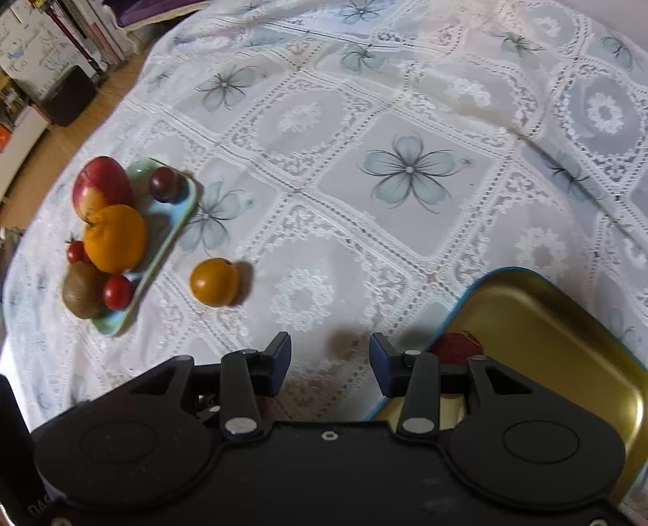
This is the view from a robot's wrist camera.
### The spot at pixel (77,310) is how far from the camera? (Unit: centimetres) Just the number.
22.0

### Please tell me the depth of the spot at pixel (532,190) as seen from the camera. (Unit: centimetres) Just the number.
20.1

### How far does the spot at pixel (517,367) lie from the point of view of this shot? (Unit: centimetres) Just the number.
16.6

